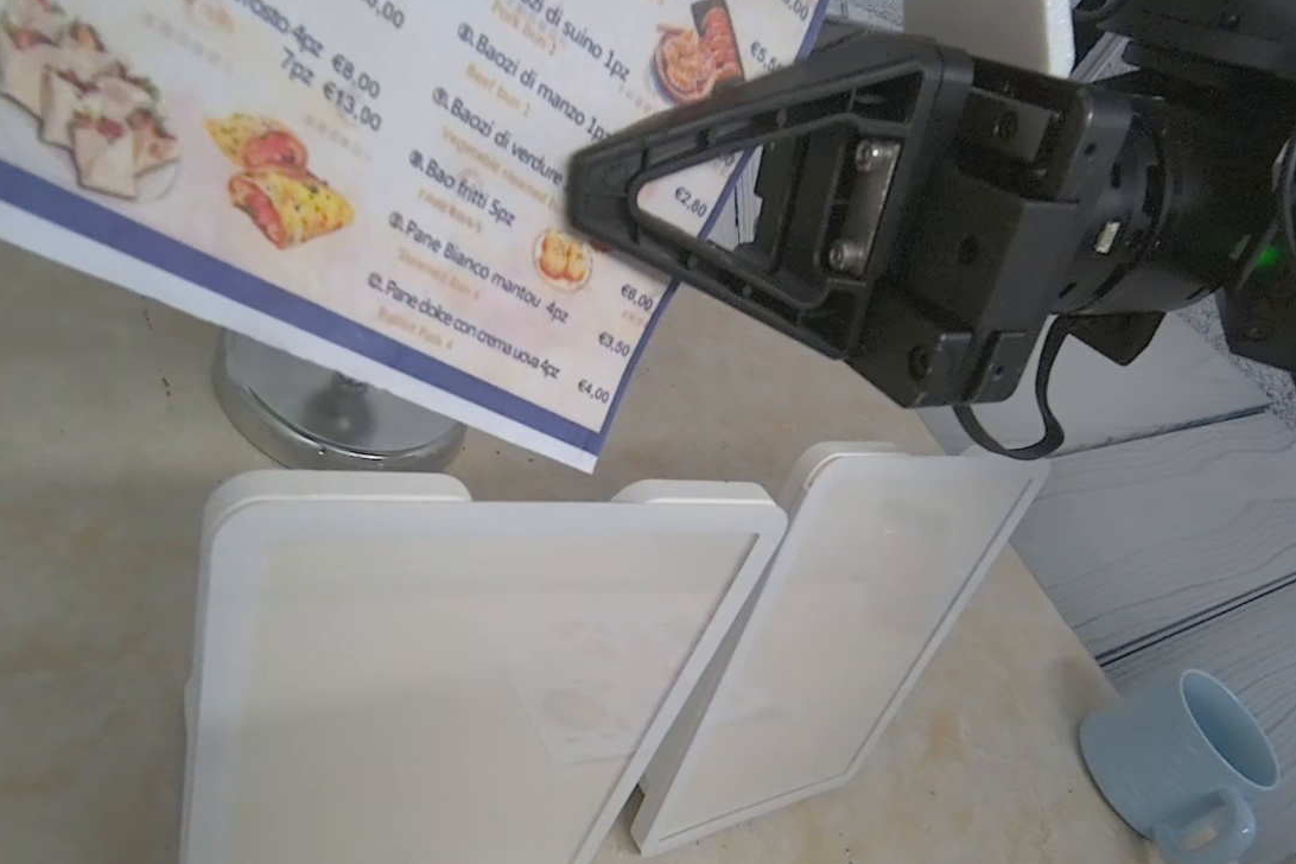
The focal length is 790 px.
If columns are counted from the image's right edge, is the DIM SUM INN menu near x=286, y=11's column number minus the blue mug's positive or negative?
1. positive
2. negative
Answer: 1.
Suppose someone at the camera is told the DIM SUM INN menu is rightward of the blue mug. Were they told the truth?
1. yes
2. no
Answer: 2.
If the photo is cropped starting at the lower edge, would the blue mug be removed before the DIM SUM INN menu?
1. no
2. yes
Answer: 2.
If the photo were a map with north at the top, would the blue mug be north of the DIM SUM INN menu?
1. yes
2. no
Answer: 2.
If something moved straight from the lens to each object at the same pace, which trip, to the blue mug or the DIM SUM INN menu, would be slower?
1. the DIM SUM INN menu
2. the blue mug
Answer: 2.
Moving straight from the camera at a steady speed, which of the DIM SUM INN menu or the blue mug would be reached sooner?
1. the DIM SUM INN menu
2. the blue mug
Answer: 1.
